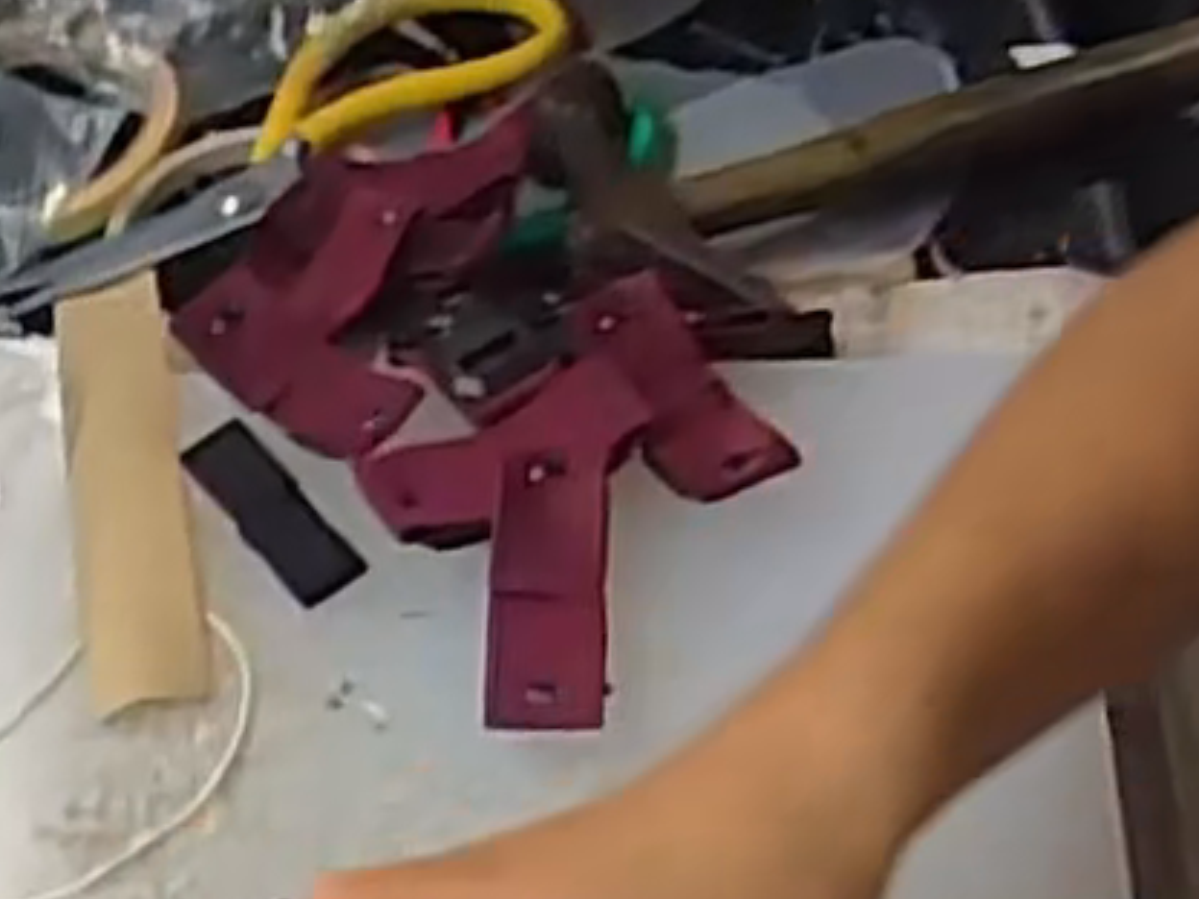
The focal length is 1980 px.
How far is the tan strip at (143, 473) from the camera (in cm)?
46.8
